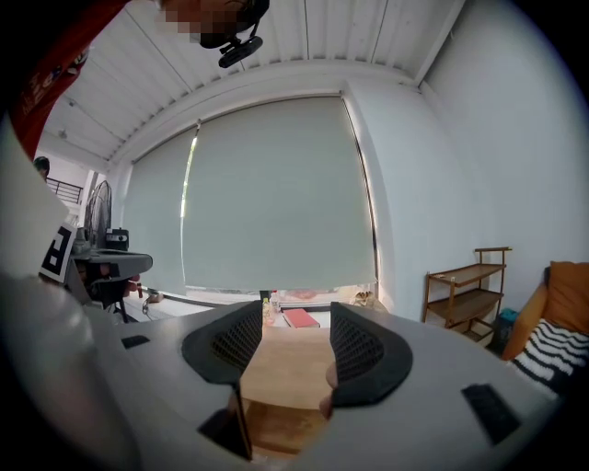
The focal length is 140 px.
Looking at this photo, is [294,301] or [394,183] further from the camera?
[294,301]

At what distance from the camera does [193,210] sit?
3.777 feet

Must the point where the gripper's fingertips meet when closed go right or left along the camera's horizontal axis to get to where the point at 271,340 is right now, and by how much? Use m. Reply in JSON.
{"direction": "left", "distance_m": 0.123}

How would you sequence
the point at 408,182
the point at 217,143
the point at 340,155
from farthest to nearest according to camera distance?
the point at 217,143 > the point at 340,155 > the point at 408,182

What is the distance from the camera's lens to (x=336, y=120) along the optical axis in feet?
3.66

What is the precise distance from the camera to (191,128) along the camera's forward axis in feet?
4.20

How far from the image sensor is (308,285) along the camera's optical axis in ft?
3.30

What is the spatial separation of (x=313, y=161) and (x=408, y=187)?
764mm

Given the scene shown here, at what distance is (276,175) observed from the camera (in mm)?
1103

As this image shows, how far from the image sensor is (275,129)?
1154 mm

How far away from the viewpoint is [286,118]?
1159 mm

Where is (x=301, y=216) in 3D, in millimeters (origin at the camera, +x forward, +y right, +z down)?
(1054, 45, -129)

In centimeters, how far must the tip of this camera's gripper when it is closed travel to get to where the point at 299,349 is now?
66.7

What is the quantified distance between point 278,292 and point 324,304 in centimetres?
40.6

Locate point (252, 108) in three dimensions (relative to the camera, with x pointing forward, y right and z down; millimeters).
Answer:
(1216, -486, -1423)

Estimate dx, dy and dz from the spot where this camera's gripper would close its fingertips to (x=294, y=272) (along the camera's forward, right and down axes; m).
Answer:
(0.917, -0.004, 0.245)

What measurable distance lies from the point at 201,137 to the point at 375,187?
74.69 inches

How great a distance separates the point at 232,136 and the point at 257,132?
27.7cm

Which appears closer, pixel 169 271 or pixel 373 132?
pixel 373 132

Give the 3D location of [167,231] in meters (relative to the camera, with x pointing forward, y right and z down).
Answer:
(1.169, -1.373, -0.022)

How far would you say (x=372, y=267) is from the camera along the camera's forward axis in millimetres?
979

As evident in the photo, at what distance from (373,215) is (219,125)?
1859 millimetres

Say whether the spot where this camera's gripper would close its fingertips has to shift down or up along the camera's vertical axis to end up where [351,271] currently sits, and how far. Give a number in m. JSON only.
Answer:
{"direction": "down", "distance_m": 0.239}

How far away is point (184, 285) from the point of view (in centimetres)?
110.3

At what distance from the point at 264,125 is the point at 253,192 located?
74.9 centimetres

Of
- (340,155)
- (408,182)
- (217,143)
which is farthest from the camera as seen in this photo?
(217,143)

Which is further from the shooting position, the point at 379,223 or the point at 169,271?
the point at 169,271
